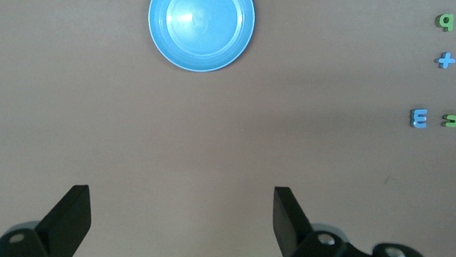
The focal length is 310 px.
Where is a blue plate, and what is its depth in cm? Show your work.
Location: (201, 10)
Endpoints: (149, 17), (254, 17)
Size in the image = 254 - 149 = 105 px
Physical size ≈ 19.9 cm
Distance from the camera = focal length * physical size / size in the image = 310 * 19.9 / 105 = 58.8 cm
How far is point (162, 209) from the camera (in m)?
0.670
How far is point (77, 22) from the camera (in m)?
0.623
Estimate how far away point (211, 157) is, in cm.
64.6
